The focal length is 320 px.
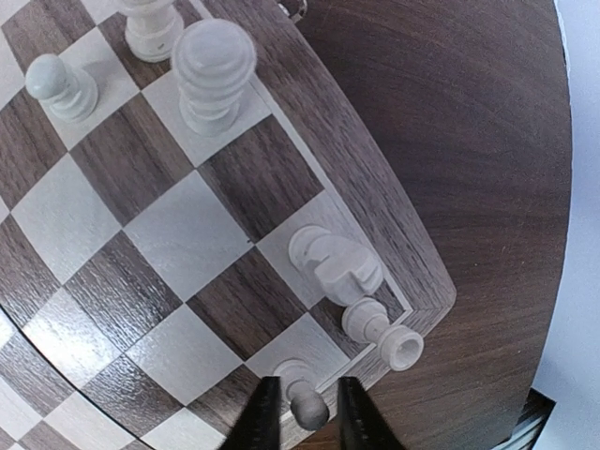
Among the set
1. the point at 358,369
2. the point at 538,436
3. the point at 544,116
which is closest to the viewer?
the point at 358,369

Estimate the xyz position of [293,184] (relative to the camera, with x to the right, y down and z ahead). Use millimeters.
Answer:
(-3, -12, 102)

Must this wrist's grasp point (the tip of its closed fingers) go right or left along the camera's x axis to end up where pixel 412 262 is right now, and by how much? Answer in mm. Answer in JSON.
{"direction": "right", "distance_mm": 42}

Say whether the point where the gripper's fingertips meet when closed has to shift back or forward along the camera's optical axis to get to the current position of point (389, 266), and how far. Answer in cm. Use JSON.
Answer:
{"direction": "forward", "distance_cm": 2.6}

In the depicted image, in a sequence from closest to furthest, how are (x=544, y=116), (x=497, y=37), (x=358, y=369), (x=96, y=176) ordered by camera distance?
(x=96, y=176), (x=358, y=369), (x=497, y=37), (x=544, y=116)

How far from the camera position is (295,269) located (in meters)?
0.106

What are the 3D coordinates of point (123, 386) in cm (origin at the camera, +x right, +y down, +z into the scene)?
(-6.5, 5.9, 9.1)

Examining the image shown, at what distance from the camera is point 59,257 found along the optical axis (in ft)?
0.264

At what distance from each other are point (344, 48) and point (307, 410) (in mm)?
140

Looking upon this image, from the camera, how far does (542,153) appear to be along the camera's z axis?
0.180m

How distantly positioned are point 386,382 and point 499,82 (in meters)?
0.190

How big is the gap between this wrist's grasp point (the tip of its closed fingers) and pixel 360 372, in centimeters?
3.6

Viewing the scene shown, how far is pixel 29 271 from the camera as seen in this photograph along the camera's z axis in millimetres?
77

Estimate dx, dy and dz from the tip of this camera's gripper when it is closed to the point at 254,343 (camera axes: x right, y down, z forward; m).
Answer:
(-0.019, -0.013, 0.012)

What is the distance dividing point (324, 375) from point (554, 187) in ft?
0.707

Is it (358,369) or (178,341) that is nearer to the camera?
(178,341)

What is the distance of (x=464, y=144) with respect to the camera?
154 mm

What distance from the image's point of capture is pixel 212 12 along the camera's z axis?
8.6 cm

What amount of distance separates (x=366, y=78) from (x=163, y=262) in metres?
0.112

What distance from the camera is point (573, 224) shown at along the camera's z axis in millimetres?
208

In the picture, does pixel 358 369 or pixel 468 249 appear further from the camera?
pixel 468 249

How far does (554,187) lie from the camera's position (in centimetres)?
18.9

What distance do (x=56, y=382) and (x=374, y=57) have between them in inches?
7.47

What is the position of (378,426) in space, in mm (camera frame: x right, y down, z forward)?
(17, 48, 63)

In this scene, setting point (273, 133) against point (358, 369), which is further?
point (358, 369)

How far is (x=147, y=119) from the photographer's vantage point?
85 millimetres

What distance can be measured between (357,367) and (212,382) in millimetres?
58
